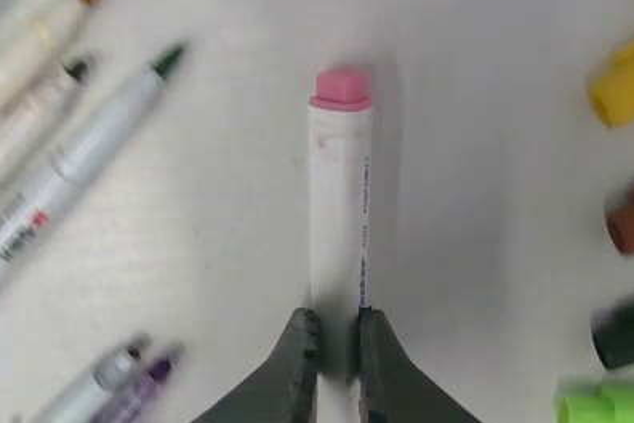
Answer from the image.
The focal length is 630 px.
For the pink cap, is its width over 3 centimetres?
Nope.
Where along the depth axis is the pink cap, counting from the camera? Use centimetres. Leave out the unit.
12.3
